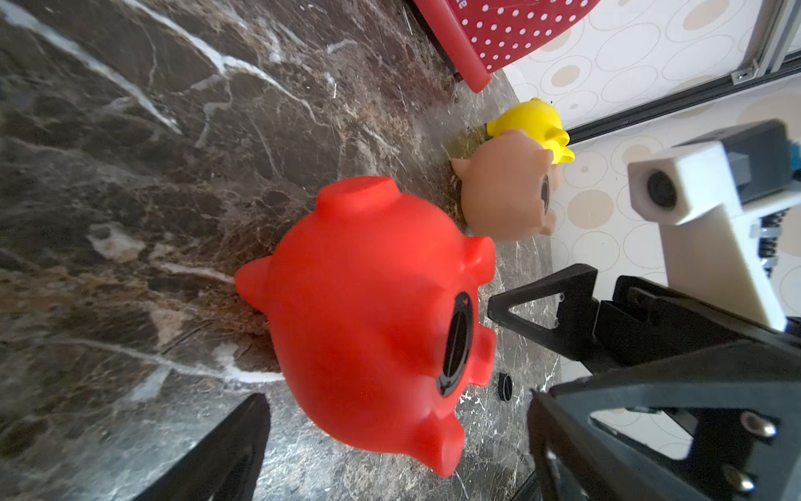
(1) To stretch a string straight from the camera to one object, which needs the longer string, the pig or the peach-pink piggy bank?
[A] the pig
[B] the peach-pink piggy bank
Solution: [B] the peach-pink piggy bank
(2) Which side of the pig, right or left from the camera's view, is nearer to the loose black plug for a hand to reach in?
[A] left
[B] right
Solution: [B] right
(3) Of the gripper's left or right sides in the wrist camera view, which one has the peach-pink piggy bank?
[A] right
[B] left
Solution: [A] right
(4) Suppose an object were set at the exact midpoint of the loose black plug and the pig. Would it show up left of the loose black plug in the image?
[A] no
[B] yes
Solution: [B] yes
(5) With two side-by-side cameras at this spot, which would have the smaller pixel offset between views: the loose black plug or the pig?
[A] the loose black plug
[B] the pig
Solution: [A] the loose black plug
